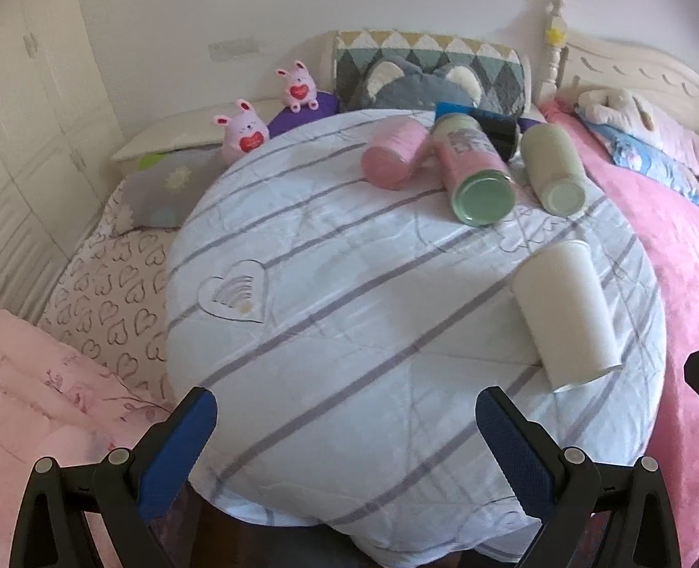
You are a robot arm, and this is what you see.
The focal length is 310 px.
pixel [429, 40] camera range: 82.6 cm
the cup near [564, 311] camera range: 16.2 cm
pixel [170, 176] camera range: 93.8 cm
